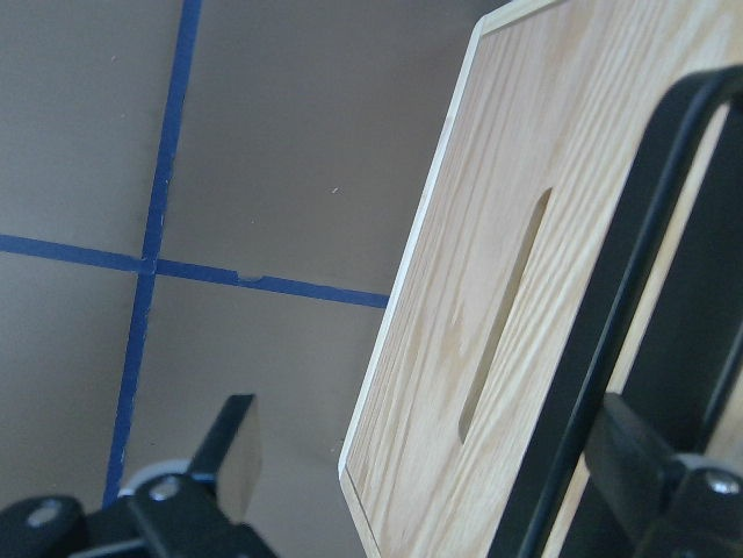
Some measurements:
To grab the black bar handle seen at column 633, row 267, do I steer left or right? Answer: Right
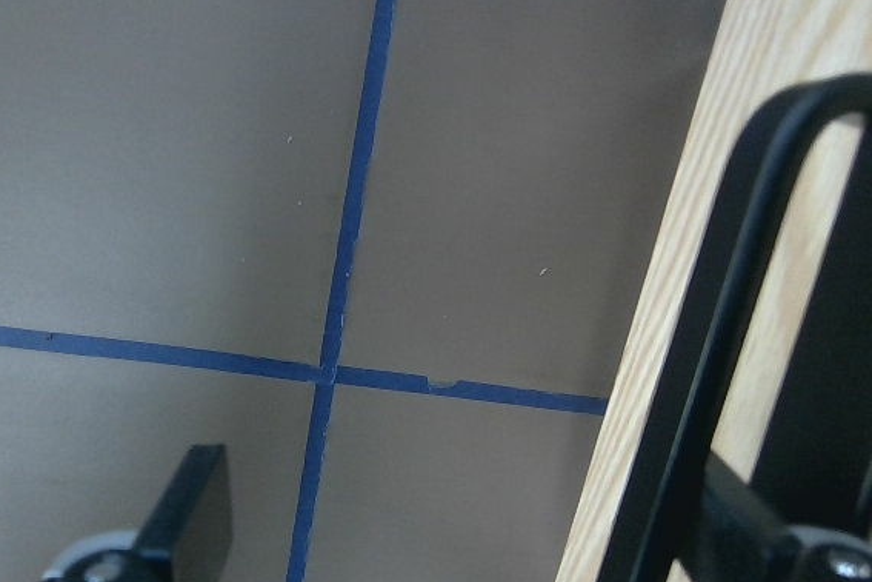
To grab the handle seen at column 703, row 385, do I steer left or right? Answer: Right
